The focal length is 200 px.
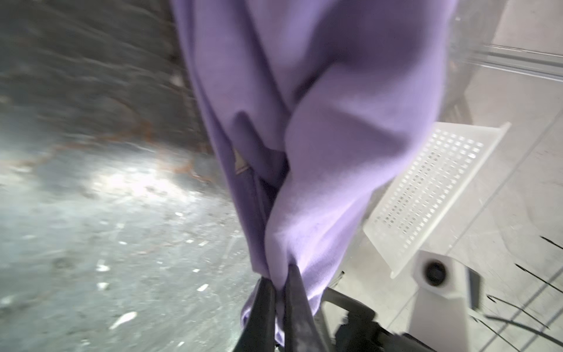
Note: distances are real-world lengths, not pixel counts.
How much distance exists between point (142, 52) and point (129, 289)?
12.1 centimetres

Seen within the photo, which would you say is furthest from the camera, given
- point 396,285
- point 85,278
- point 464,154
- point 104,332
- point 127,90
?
point 396,285

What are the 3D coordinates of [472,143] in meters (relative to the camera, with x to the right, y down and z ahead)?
(0.351, -0.042, 0.362)

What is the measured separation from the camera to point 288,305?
0.07m

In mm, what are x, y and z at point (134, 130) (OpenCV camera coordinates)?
(-58, -14, 78)

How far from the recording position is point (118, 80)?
6.8cm

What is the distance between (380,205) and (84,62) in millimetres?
512

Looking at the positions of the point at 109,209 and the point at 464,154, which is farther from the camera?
the point at 464,154

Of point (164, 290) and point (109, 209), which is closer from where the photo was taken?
point (109, 209)

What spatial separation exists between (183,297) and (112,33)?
0.16m

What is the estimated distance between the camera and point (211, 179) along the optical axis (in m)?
0.12

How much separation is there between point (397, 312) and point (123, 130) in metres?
0.79

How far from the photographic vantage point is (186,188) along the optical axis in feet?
0.35

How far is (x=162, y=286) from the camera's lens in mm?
132

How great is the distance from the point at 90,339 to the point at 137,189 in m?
0.10

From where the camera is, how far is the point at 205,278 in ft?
0.53

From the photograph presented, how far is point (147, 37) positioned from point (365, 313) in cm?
24.3

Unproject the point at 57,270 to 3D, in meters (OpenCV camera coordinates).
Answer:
(-0.097, 0.041, 0.085)

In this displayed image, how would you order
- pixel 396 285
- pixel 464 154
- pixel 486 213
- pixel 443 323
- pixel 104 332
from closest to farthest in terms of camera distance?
pixel 104 332 → pixel 443 323 → pixel 464 154 → pixel 486 213 → pixel 396 285

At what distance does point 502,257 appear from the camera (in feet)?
1.59

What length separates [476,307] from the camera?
165mm

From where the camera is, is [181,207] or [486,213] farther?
[486,213]

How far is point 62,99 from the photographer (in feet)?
0.20
